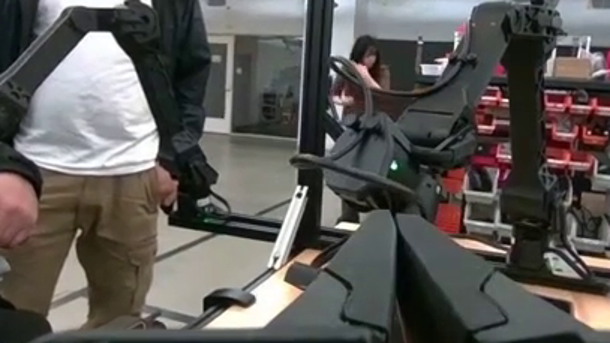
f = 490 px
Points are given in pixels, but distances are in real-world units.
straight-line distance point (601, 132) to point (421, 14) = 8.9 feet.
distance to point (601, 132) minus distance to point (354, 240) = 6.4 feet.
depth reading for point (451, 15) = 14.3 feet.
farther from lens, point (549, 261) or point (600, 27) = Point (600, 27).
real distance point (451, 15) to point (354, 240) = 15.4 feet.
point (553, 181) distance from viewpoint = 2.3 feet.
